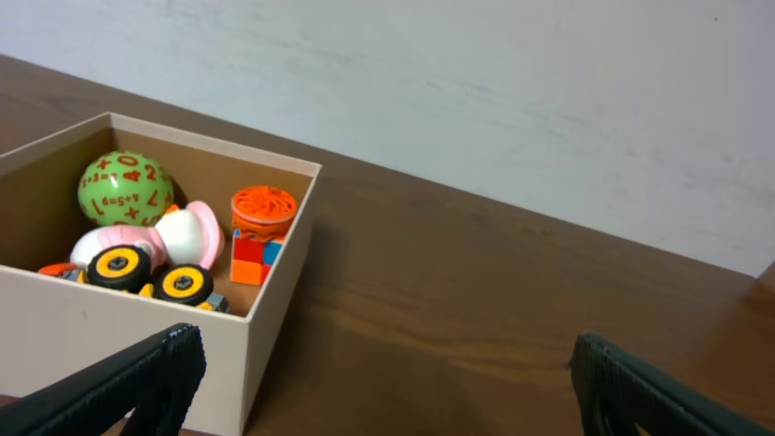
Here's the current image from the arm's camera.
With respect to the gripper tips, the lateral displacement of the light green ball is 8 in left.
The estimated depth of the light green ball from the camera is 11 in.
